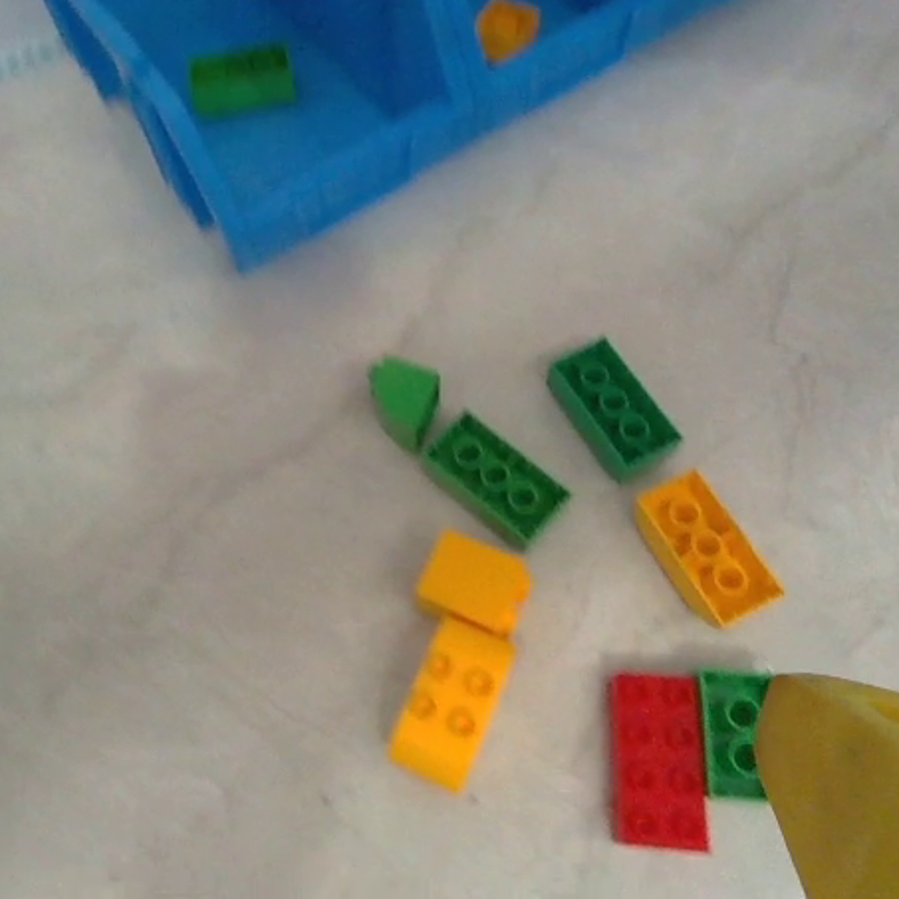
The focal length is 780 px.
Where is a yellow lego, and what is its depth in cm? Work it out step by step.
Position in the image: (695, 540)
Opposite edges: (657, 488), (748, 614)
Size in the image = √((748 − 657)² + (614 − 488)²) = 155 px
Real size ≈ 6.3 cm
Depth = focal length × real size ÷ size in the image = 780 × 6.3 ÷ 155 = 31.7 cm
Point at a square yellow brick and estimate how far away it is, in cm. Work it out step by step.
Position in the image: (479, 582)
Opposite edges: (427, 565), (523, 603)
Size in the image = √((523 − 427)² + (603 − 565)²) = 103 px
Real size ≈ 4.3 cm
Depth = focal length × real size ÷ size in the image = 780 × 4.3 ÷ 103 = 32.6 cm
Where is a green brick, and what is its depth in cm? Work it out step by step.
Position in the image: (630, 433)
Opposite edges: (570, 356), (652, 465)
Size in the image = √((652 − 570)² + (465 − 356)²) = 136 px
Real size ≈ 6.6 cm
Depth = focal length × real size ÷ size in the image = 780 × 6.6 ÷ 136 = 37.9 cm
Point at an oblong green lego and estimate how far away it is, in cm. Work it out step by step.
Position in the image: (735, 695)
Opposite edges: (729, 795), (735, 673)
Size in the image = √((735 − 729)² + (795 − 673)²) = 122 px
Real size ≈ 4.6 cm
Depth = focal length × real size ÷ size in the image = 780 × 4.6 ÷ 122 = 29.4 cm
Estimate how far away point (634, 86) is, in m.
0.480
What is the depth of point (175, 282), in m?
0.444
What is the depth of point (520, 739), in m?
0.325
